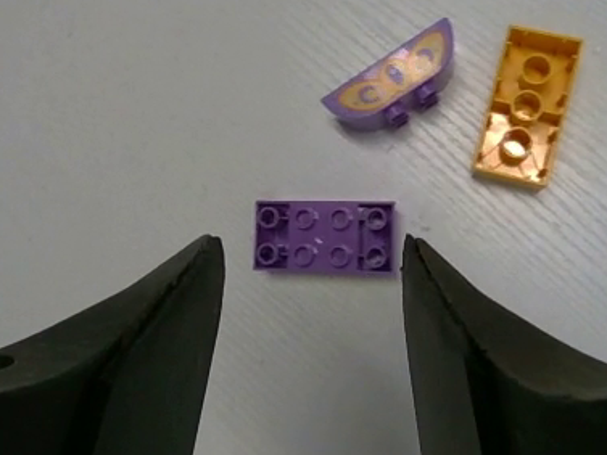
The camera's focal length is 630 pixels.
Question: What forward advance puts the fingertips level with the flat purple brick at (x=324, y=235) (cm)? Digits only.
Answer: 7.6

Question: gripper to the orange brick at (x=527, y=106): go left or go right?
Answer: right

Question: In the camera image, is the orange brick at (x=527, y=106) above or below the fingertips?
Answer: above

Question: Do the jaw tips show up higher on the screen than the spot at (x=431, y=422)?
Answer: yes

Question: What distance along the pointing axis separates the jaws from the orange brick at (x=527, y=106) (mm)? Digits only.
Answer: 117

